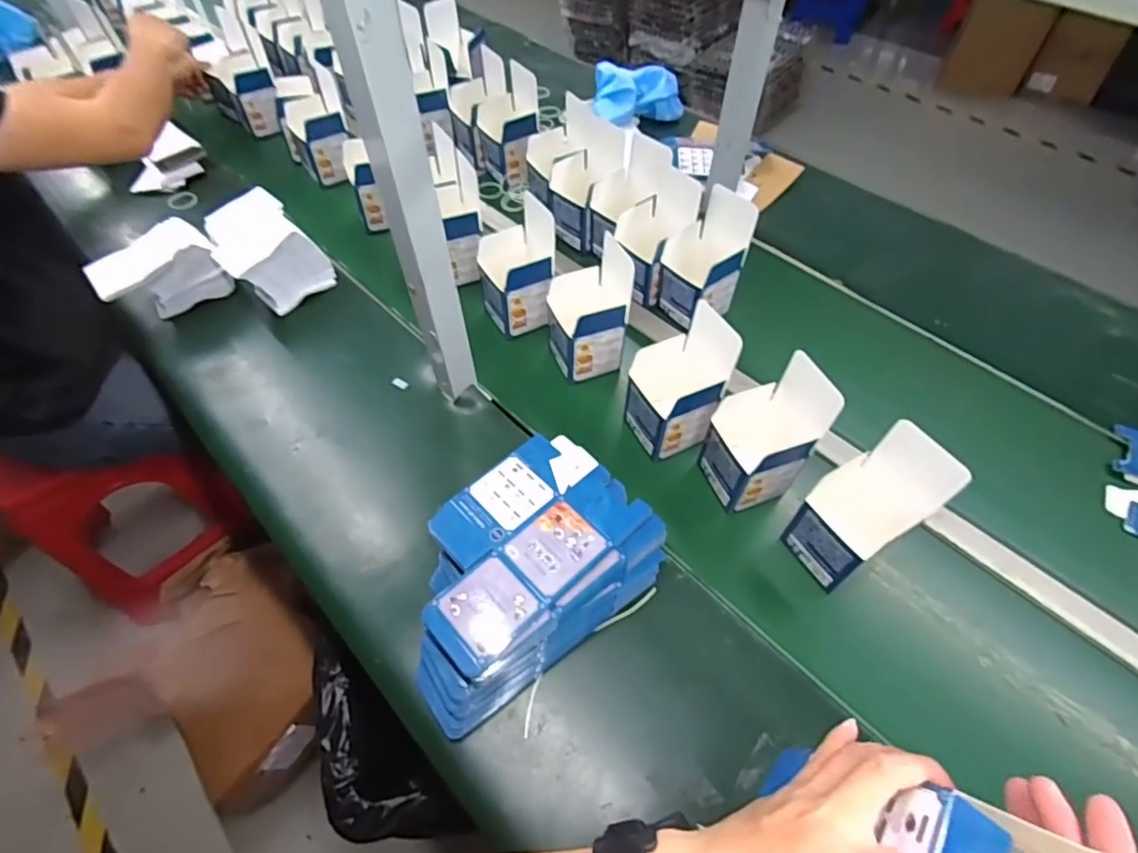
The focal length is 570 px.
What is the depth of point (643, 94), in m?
1.097
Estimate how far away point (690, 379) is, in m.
0.634
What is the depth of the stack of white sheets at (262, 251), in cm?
88.3
